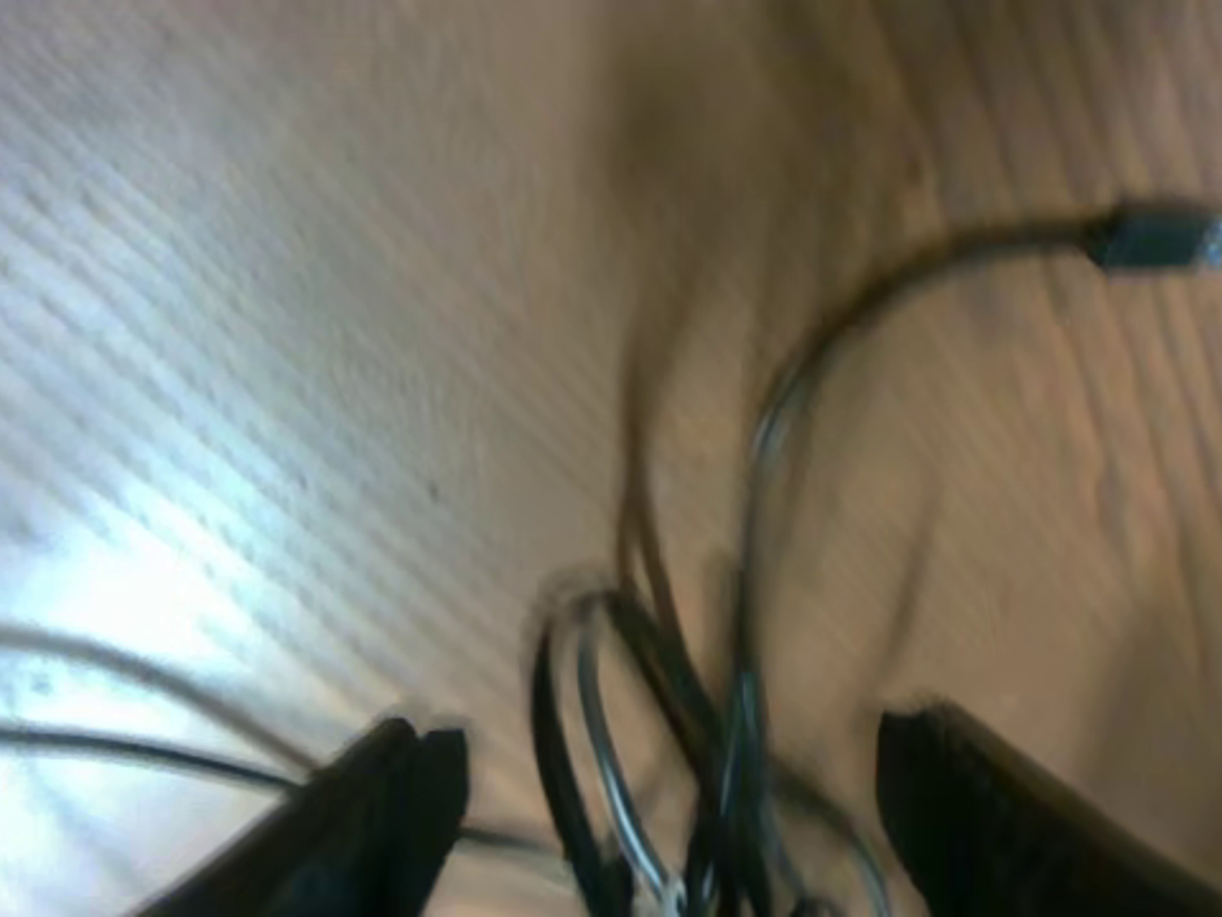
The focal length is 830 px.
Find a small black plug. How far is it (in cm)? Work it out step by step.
Location: (1159, 238)
Endpoints: (1162, 204), (1164, 268)
Size in the image = √((1164 - 1162)² + (268 - 204)²) = 64 px
Physical size ≈ 1.6 cm
Depth = focal length · physical size / size in the image = 830 · 1.6 / 64 = 20.8 cm
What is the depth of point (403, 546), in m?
0.188
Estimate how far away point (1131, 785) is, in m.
0.299
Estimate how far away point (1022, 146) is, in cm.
19.0
